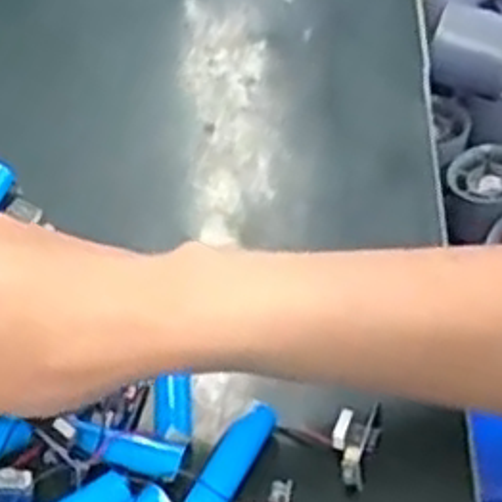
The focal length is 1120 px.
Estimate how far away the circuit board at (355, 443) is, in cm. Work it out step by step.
Edge pixels: (376, 405), (349, 491)
Actual size: about 3.4 cm
Size in the image = sqrt((376 - 349)^2 + (491 - 405)^2) = 90 px
Depth = focal length * actual size / size in the image = 1120 * 3.4 / 90 = 42.3 cm
